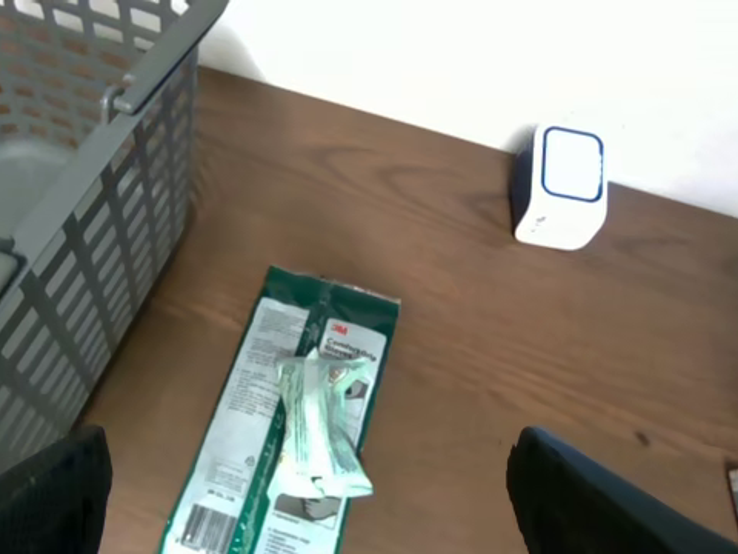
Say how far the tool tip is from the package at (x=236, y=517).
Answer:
approximately 343 millimeters
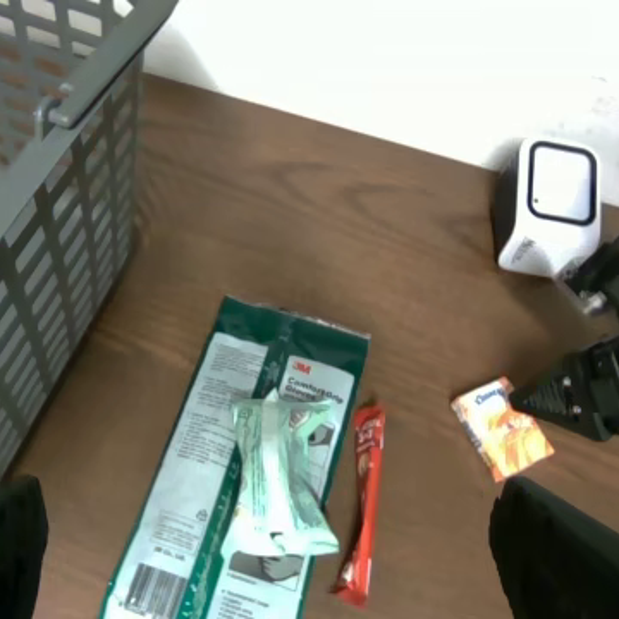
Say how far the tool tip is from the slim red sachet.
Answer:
approximately 352 millimeters
